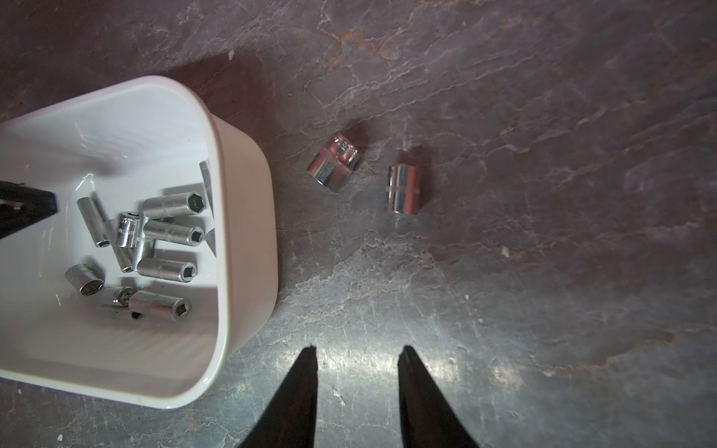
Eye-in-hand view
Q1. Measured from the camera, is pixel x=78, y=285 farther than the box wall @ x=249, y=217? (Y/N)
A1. Y

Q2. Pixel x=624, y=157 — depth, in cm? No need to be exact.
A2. 13 cm

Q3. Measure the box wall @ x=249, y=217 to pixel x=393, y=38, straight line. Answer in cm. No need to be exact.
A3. 14 cm

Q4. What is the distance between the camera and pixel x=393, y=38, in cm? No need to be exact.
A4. 16 cm

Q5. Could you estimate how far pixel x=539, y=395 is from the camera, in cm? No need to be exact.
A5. 14 cm

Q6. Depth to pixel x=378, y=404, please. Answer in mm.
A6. 166 mm

